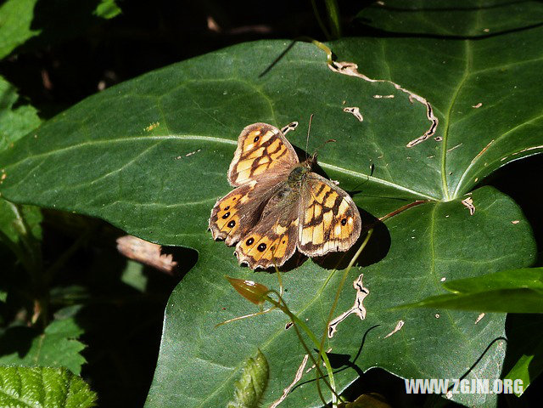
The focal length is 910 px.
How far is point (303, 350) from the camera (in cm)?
19.8
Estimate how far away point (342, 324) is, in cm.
19.9
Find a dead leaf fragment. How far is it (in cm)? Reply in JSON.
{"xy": [146, 253], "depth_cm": 26.9}
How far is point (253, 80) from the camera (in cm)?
23.1
